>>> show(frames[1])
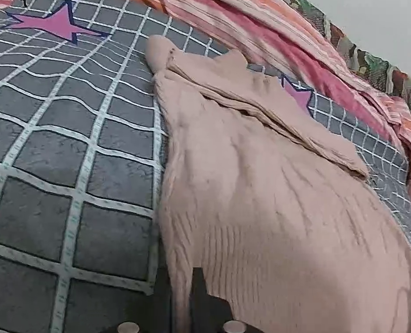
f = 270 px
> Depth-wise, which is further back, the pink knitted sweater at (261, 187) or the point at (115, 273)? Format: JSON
{"result": "pink knitted sweater at (261, 187)"}
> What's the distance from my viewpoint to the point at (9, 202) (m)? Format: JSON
{"result_m": 0.103}
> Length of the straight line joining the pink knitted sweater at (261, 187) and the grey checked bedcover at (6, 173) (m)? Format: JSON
{"result_m": 0.156}
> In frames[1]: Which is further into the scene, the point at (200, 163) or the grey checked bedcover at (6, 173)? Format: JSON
{"result": "point at (200, 163)"}
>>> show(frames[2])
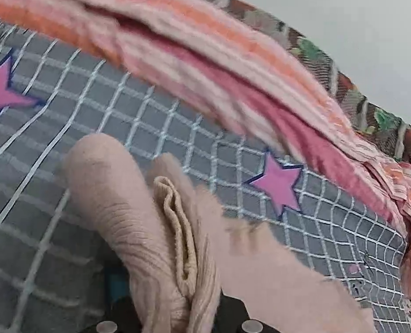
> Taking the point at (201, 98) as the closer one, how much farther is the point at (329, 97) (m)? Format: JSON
{"result_m": 0.108}
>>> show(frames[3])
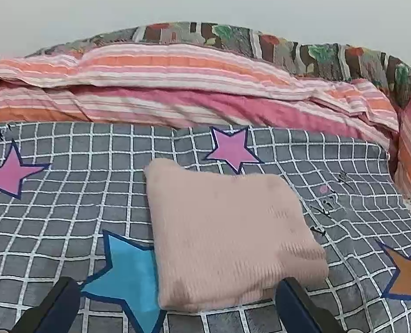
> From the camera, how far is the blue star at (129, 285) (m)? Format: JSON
{"result_m": 0.275}
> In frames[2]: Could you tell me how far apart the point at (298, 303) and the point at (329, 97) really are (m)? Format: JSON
{"result_m": 0.442}
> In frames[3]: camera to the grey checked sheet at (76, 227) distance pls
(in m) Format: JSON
{"result_m": 0.345}
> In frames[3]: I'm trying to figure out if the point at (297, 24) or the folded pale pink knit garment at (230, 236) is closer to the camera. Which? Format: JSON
{"result": "folded pale pink knit garment at (230, 236)"}
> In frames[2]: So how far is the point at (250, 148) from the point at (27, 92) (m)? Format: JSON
{"result_m": 0.352}
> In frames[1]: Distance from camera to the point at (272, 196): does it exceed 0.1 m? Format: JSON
{"result": true}
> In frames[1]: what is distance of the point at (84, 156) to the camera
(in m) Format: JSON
{"result_m": 0.141}
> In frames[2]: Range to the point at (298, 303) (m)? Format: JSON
{"result_m": 0.239}
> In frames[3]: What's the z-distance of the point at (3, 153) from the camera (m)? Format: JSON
{"result_m": 0.475}
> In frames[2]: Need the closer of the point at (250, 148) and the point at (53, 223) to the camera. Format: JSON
{"result": "point at (53, 223)"}
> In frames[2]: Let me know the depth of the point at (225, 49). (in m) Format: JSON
{"result_m": 0.400}
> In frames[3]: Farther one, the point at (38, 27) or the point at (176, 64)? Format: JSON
{"result": "point at (38, 27)"}
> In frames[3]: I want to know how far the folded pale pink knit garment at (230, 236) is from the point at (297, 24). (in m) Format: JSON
{"result_m": 0.685}
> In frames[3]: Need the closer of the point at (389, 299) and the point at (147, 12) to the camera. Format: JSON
{"result": "point at (389, 299)"}
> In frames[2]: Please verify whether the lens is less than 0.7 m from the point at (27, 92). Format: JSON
{"result": true}
